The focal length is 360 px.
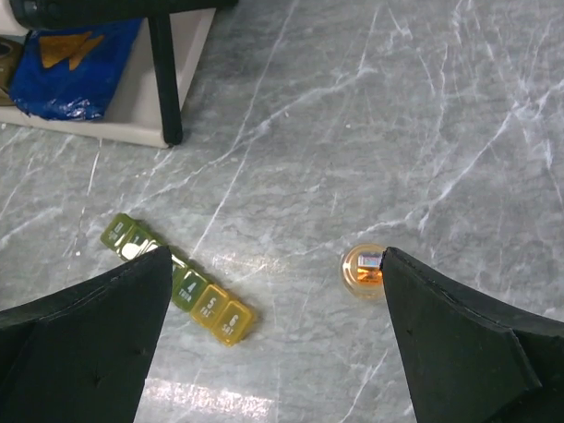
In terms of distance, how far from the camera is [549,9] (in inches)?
15.72

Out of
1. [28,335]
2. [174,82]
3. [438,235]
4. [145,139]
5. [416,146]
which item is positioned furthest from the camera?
[145,139]

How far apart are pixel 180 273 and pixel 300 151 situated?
193 mm

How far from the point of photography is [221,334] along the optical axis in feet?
1.203

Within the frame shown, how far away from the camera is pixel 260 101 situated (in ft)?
1.492

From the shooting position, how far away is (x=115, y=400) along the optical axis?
0.333 feet

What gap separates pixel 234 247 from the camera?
0.413 m

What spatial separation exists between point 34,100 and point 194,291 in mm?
317

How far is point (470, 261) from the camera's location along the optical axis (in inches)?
13.91

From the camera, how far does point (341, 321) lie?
36.7cm

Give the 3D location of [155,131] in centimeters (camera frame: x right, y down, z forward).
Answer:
(-15.4, -9.8, 44.5)

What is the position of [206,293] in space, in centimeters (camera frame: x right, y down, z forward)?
(-7.9, 8.5, 38.1)

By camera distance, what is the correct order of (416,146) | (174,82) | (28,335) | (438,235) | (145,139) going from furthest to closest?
(145,139) → (174,82) → (416,146) → (438,235) → (28,335)

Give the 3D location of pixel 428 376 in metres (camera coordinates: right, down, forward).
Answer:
(0.040, 0.045, 0.099)

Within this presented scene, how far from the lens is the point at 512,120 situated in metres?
0.378

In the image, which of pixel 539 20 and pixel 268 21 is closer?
pixel 539 20

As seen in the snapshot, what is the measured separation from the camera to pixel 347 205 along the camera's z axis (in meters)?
0.396

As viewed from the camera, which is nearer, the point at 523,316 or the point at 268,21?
the point at 523,316

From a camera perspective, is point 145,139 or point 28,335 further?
point 145,139

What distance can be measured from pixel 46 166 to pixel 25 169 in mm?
36

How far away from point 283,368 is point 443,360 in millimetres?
307

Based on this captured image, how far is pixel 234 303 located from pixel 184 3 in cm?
32.7

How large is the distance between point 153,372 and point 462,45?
1.666ft
